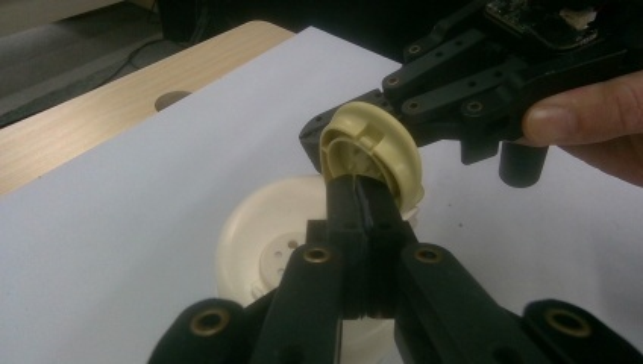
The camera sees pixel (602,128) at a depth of 4.6 inches.
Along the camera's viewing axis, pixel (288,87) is 15.6 inches out.
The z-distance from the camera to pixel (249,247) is 4.4 inches.
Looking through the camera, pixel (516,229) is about 11.7 inches away.
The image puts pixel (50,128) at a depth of 12.8 inches.
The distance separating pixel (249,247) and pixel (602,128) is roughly 5.2 inches.
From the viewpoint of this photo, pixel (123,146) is 11.6 inches away.
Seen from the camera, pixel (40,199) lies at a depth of 9.8 inches.
